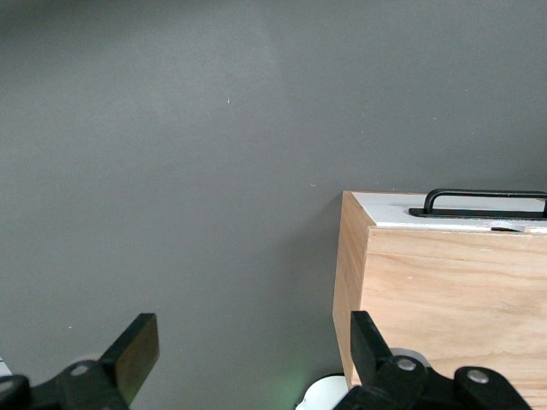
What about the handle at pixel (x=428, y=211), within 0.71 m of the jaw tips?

Yes.

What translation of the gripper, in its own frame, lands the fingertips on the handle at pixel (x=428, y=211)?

Right: 0.211 m, up: 0.035 m and forward: 0.275 m.

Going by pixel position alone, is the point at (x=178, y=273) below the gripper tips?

No.

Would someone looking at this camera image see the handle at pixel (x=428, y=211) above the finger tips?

Yes.

